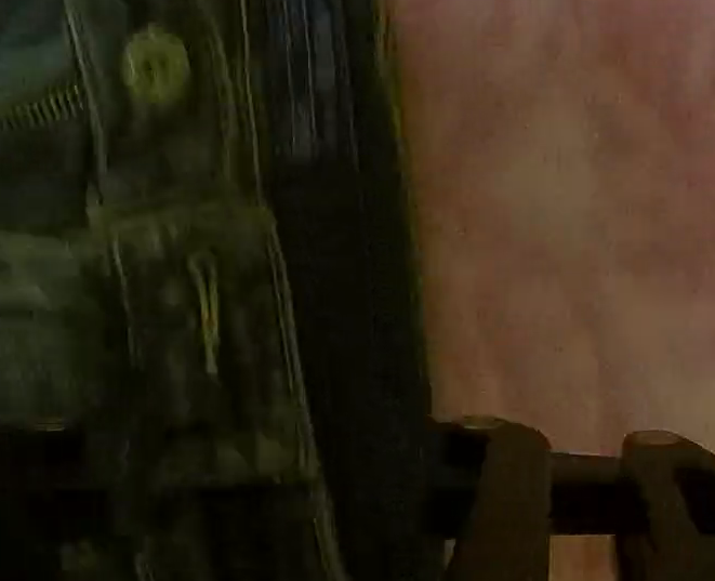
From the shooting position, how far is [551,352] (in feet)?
0.695

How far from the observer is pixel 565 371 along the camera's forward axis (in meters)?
0.210

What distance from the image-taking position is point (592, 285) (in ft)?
0.699

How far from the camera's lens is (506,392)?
21.2 centimetres

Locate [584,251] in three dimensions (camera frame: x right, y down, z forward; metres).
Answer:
(0.061, -0.009, 0.215)

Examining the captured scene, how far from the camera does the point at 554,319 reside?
0.213m

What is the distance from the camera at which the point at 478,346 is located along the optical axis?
0.216 m

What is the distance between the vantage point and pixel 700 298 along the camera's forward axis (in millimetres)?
207

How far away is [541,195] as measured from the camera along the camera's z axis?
219mm

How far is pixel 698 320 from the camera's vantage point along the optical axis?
0.677 feet

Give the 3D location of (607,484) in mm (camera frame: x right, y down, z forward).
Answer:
(29, 23, 90)
